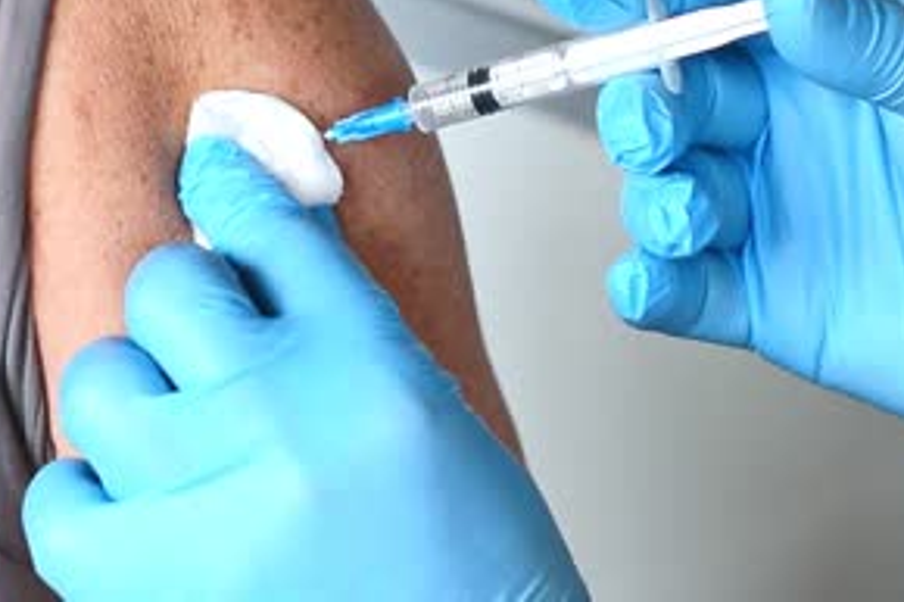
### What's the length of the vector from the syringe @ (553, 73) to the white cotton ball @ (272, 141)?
The distance is about 0.080 m.

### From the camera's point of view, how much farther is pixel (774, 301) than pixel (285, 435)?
Roughly 0.170 m.

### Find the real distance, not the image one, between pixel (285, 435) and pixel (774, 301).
My estimate is 0.227 m.

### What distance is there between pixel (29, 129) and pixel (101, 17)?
That's roughly 0.034 m.

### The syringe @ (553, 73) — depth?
About 0.892 m from the camera.

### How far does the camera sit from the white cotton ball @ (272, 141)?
Roughly 0.869 m.

